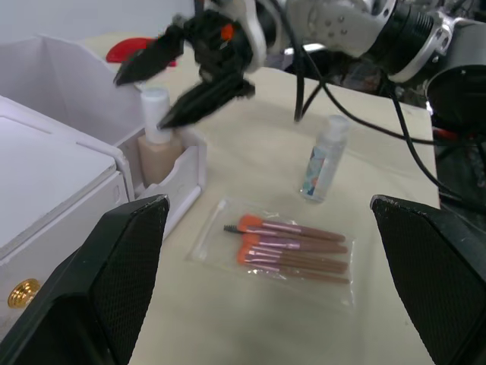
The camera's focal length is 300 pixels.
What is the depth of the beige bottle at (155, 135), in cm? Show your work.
Physical size ≈ 3.2 cm
Edges: (138, 139), (172, 133)
Size in pixels = √((172 − 138)² + (139 − 133)²) = 35 px
Distance from the camera = focal length × physical size ÷ size in pixels = 300 × 3.2 ÷ 35 = 27.4 cm
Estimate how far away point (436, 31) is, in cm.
24.9
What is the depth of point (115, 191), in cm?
18.9
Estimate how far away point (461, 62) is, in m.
0.247
